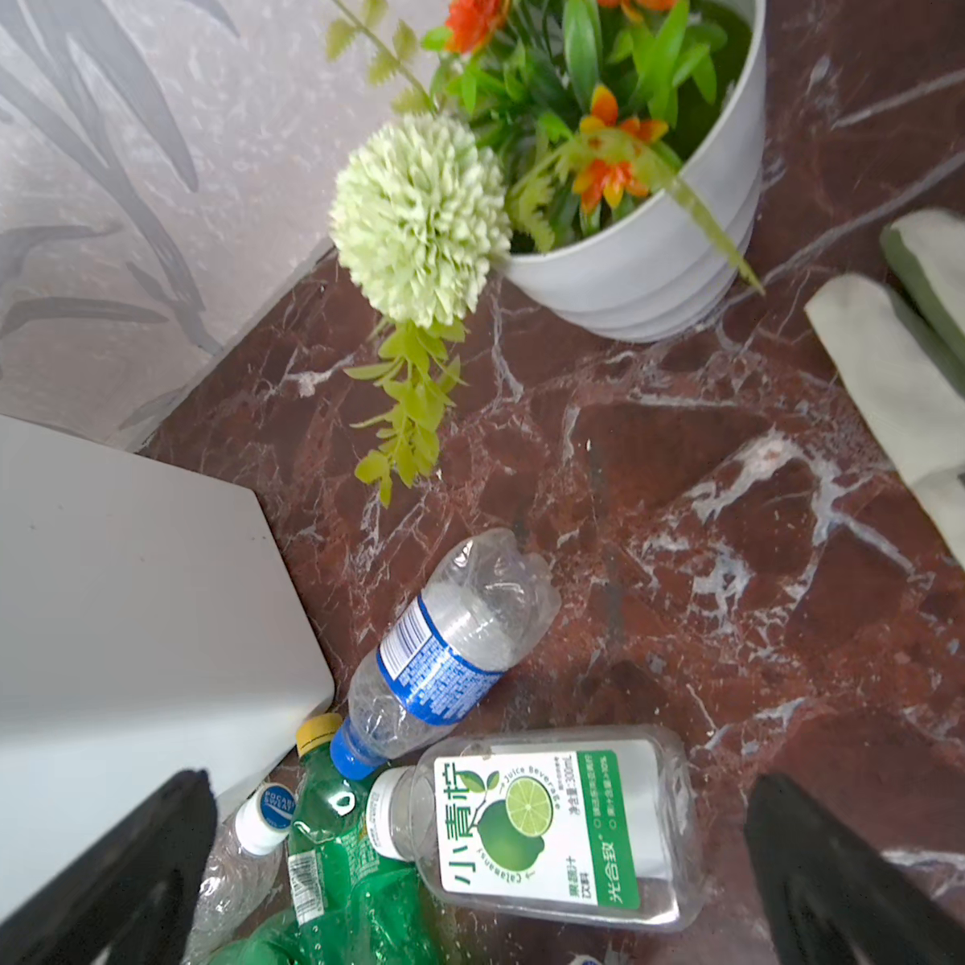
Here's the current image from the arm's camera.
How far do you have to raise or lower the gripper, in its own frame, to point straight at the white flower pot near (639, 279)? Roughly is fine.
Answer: Go 6 cm up.
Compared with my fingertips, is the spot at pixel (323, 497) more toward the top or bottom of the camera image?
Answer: The spot at pixel (323, 497) is closer to the top edge than the fingertips.
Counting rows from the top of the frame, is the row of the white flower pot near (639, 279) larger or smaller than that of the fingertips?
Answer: The row number is smaller for the white flower pot near (639, 279).
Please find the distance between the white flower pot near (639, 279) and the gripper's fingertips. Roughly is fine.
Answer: About 18 cm straight-line.
